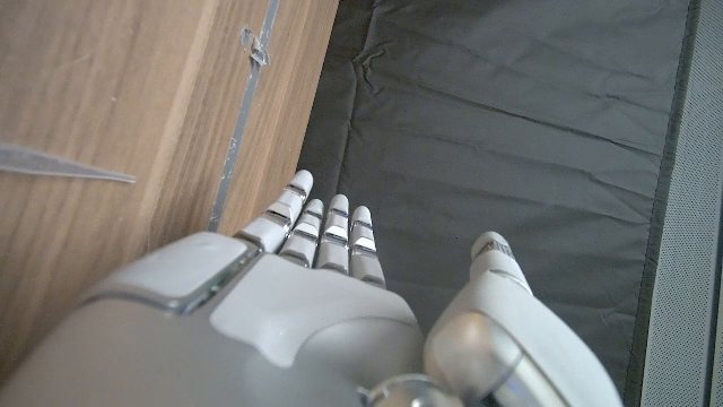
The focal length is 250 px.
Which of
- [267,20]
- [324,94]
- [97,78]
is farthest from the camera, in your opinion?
[324,94]

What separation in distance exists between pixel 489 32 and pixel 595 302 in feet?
2.045

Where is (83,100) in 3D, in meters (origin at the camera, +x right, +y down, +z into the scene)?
(-0.113, -0.041, 0.100)

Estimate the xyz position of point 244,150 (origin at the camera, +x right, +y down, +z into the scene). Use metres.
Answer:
(-0.122, -0.057, 0.253)

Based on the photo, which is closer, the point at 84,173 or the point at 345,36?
the point at 84,173

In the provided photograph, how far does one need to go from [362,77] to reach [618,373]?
859mm

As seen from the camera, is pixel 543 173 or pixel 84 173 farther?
pixel 543 173

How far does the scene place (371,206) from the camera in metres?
0.521

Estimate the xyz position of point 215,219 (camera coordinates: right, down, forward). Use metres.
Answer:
(-0.135, 0.006, 0.225)

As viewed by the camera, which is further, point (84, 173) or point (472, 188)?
point (472, 188)

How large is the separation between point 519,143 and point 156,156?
639 millimetres

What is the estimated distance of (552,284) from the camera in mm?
571

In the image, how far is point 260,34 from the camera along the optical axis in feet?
0.758

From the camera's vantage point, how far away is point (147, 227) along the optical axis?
0.148 meters

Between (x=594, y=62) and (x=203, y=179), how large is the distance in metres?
0.835

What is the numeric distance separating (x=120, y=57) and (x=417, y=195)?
0.477m

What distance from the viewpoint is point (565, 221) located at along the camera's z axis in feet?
1.892

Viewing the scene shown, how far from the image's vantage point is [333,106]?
515 millimetres

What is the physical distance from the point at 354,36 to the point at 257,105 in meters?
0.368

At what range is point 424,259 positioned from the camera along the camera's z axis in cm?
53.4

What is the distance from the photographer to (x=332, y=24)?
1.682 ft

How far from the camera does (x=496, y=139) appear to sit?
0.559 metres

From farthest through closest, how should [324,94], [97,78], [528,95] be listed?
[528,95] → [324,94] → [97,78]
